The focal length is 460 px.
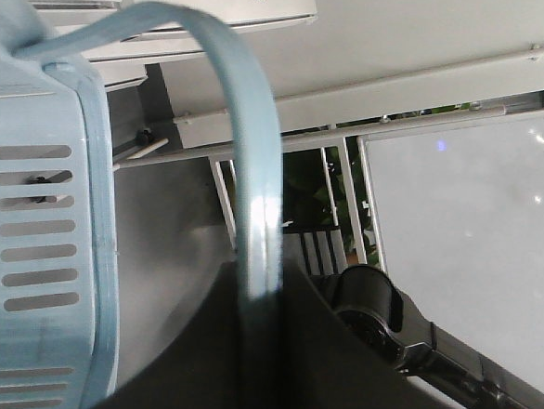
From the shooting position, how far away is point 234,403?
6.8cm

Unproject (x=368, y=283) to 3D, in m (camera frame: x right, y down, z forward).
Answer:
(0.100, 0.082, 0.489)

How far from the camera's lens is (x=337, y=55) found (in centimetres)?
131.7

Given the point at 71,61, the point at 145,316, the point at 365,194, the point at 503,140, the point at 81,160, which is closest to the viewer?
the point at 71,61

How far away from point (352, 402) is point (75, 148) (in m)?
0.277

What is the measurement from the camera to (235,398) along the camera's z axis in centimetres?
7.2

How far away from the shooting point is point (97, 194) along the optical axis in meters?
0.302

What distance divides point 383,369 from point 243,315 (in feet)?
0.092

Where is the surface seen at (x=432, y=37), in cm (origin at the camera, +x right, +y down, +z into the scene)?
(43.3, -45.1, 123.7)

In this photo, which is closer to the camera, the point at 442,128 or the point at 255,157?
the point at 255,157

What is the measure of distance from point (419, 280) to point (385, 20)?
0.700 m

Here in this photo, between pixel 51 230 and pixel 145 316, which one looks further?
pixel 145 316

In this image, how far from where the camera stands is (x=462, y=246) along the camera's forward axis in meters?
1.137

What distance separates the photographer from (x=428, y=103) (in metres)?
1.305

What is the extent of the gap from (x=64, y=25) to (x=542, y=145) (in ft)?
3.245

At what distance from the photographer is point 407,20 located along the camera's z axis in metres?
1.236

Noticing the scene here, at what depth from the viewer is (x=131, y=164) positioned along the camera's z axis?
4.460ft

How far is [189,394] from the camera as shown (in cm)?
6.5

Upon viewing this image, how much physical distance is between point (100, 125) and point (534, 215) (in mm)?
1043

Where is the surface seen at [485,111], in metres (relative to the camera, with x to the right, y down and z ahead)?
(0.468, -0.205, 1.016)

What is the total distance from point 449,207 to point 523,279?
24.0cm

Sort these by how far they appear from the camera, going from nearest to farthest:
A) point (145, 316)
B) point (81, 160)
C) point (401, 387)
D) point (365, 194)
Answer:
point (401, 387) < point (81, 160) < point (365, 194) < point (145, 316)
